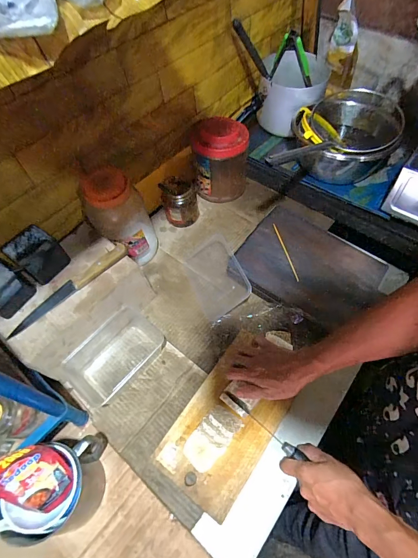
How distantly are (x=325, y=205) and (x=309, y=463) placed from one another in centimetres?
59.0

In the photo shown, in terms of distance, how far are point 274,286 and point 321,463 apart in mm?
327

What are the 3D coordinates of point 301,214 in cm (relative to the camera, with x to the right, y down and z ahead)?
(23.8, -16.6, 80.5)

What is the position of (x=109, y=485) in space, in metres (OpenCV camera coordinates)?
(-0.167, 0.347, 0.551)

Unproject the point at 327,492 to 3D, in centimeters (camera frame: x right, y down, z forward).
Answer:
(17.0, 30.5, 45.1)

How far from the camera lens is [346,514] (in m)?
0.432

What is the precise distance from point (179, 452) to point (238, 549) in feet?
0.546

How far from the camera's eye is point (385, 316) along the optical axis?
0.408 meters

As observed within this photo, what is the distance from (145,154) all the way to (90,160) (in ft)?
0.495

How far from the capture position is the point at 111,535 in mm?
516

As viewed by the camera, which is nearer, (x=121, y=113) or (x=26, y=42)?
(x=26, y=42)

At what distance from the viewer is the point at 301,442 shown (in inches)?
22.33

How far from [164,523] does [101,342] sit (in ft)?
1.101

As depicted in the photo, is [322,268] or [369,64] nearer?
[322,268]

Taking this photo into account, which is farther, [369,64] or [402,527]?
[369,64]

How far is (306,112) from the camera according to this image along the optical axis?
776 millimetres

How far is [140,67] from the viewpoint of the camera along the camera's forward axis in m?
0.645

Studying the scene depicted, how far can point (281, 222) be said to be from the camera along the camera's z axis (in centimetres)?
74.1

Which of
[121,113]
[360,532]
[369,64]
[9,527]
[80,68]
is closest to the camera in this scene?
[360,532]

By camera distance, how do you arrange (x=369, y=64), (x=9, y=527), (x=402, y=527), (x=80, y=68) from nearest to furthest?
(x=402, y=527) < (x=9, y=527) < (x=80, y=68) < (x=369, y=64)

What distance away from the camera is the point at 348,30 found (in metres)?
0.804

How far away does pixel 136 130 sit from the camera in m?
0.721

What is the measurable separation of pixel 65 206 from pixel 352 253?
2.044ft
